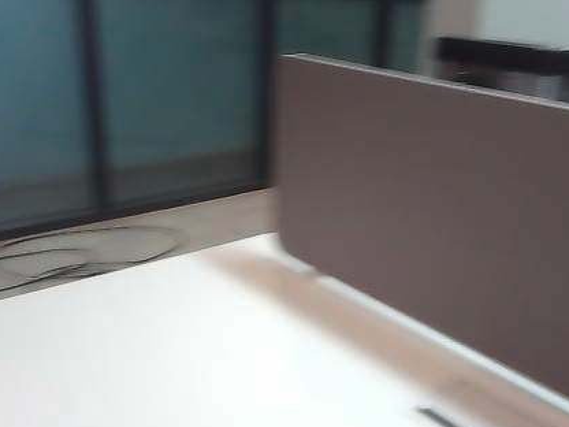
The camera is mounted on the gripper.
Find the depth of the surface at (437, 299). 31 in
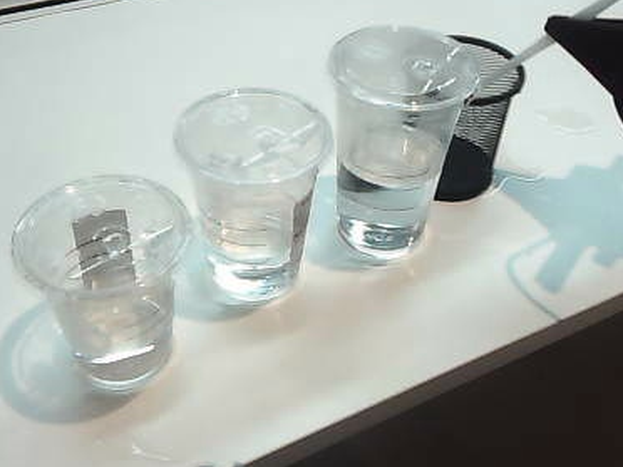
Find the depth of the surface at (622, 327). 57 in
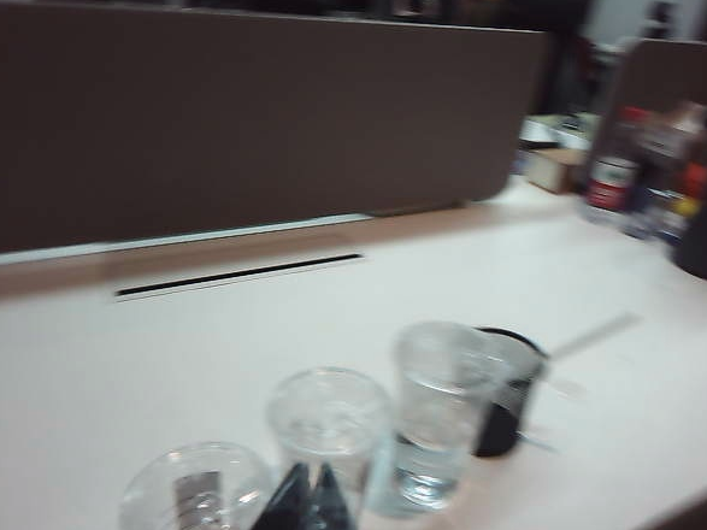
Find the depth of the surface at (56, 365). 24 in
